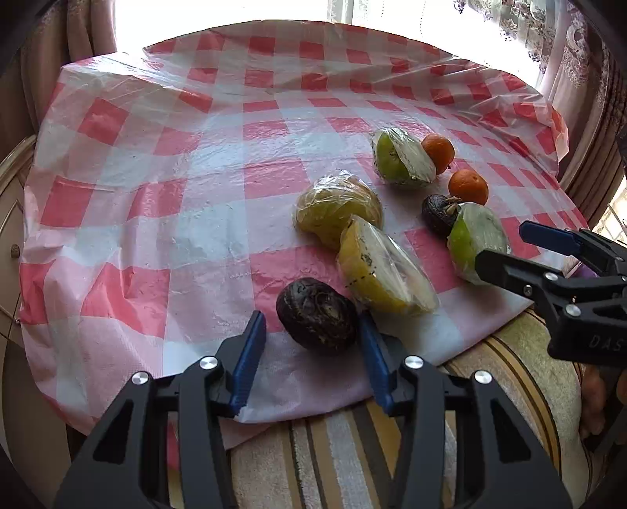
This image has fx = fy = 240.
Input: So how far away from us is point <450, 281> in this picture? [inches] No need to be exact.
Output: 6 in, roughly.
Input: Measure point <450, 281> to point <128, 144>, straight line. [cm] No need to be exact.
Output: approx 35 cm
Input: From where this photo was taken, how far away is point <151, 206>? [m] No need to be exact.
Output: Roughly 0.18 m from the viewpoint.
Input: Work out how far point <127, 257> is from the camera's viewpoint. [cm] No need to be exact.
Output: Point <127, 257> sits about 14 cm away.
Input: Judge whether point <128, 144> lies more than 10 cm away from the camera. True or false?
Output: true
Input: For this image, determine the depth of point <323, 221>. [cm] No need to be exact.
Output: About 15 cm from the camera.
